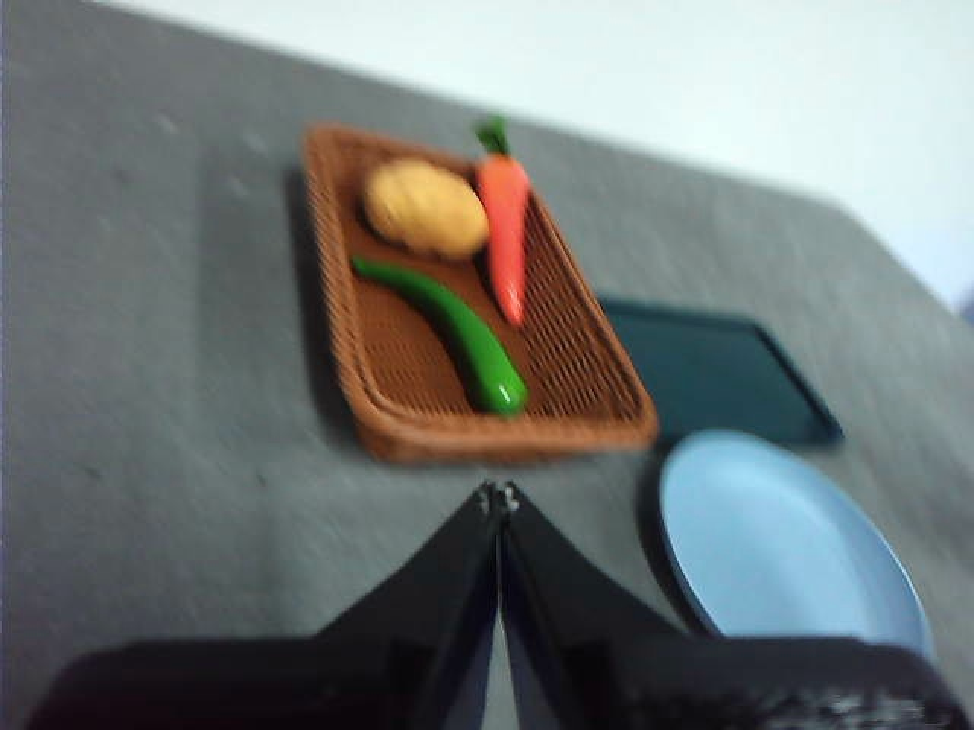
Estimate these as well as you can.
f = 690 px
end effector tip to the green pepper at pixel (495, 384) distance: 28 centimeters
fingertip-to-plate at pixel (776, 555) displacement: right: 19 centimeters, down: 22 centimeters, forward: 28 centimeters
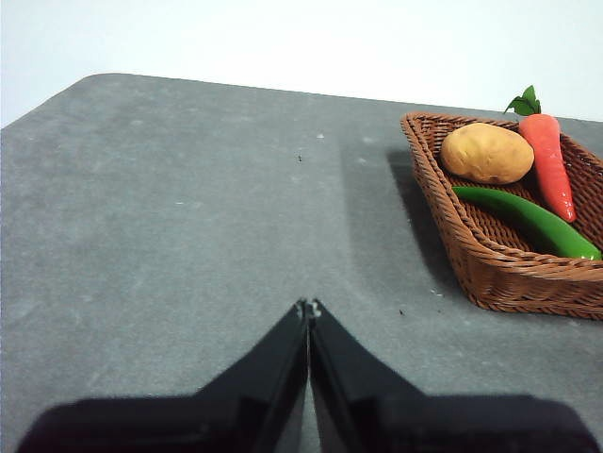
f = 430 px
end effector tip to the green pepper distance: 29 centimeters
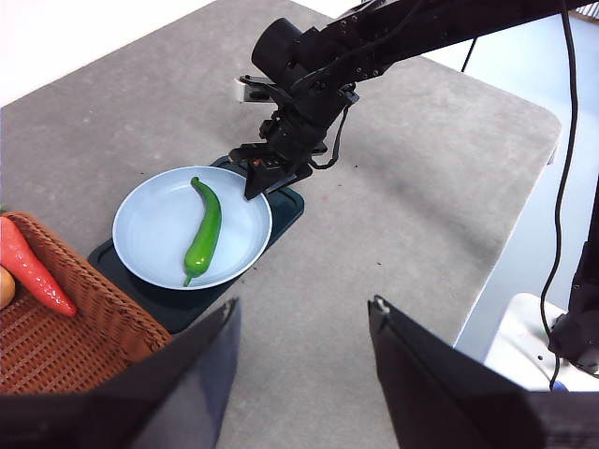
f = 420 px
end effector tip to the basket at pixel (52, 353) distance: 44 centimeters
